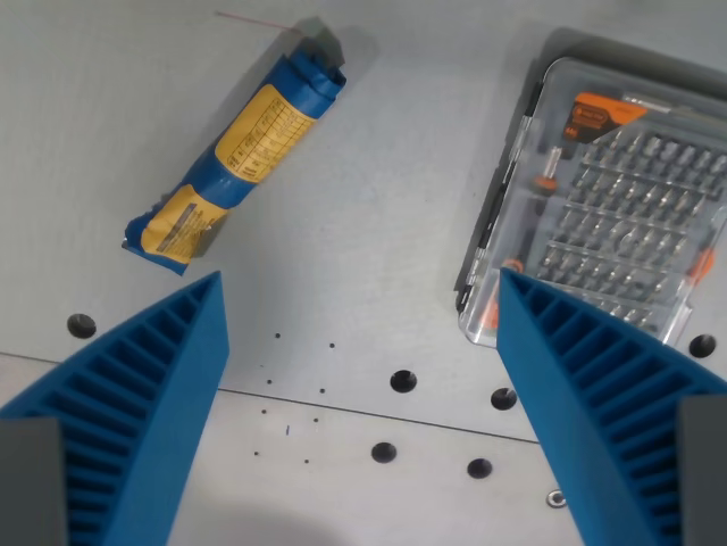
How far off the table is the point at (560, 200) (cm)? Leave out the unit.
1.5

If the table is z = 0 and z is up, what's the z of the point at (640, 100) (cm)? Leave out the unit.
1.7

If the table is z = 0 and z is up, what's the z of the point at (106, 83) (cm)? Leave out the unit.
0.0

